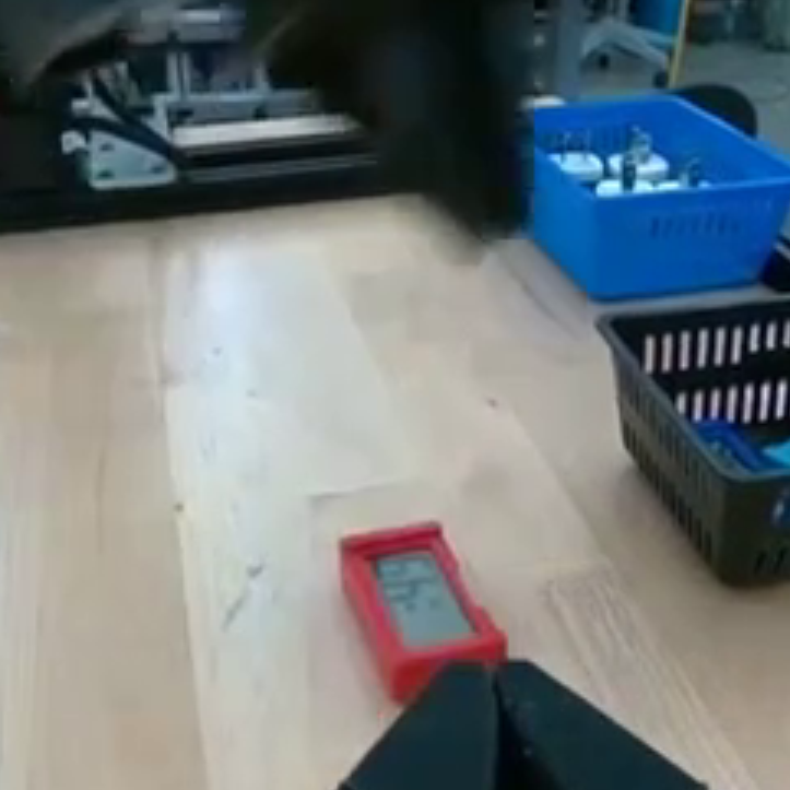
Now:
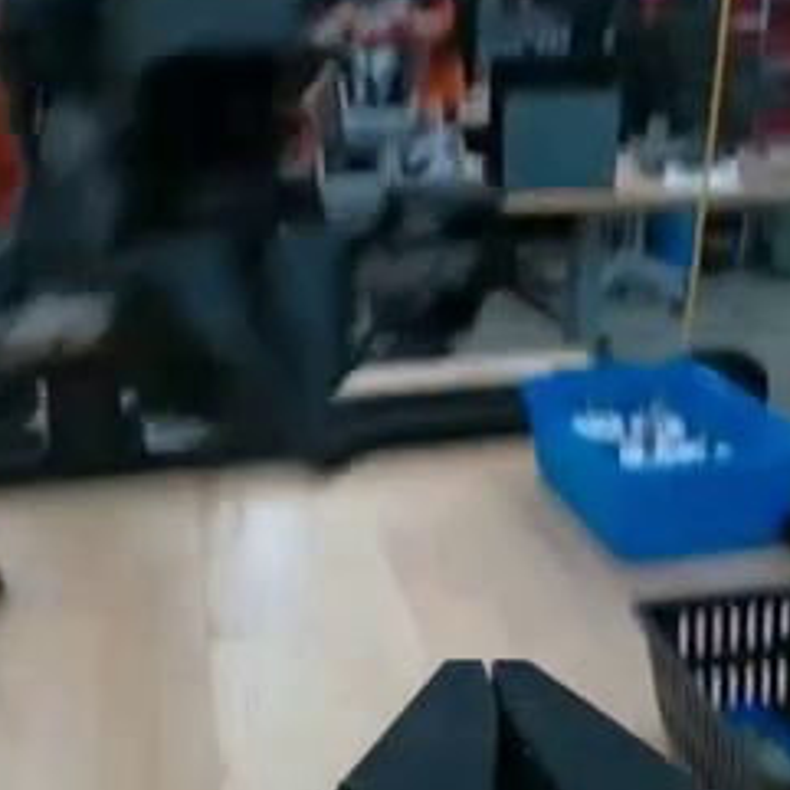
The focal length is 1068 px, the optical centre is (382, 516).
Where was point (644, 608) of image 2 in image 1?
[609, 323]
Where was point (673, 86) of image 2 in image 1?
out of view
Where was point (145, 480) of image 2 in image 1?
[93, 229]
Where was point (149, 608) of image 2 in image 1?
[98, 352]
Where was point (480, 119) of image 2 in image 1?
out of view
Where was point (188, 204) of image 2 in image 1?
out of view
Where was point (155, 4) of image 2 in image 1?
out of view
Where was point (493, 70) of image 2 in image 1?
out of view
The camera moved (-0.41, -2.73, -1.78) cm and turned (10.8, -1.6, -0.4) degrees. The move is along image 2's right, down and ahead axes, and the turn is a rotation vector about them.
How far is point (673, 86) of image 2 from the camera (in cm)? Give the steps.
Same point in image 1: out of view, so can't triangulate
Depth ~ 240.3 cm
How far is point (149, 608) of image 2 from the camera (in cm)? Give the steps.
Same point in image 1: (98, 352)
Lens distortion: small
With the camera's turn undone = (98, 352) rotated by (-10.8, 1.6, 0.4) degrees = (133, 553)
Disparity in y = 553 - 608 = -55 px
Pixels from centre = 553 - 516 = 37 px
Depth = (focal length * move down - pixels from centre * move ahead) / disparity = (1068 * (-2.73) - 37 * (-1.78)) / (-55) = (-2915.64 - (-65.86)) / (-55) = -2849.78 / (-55) = 51.8 cm
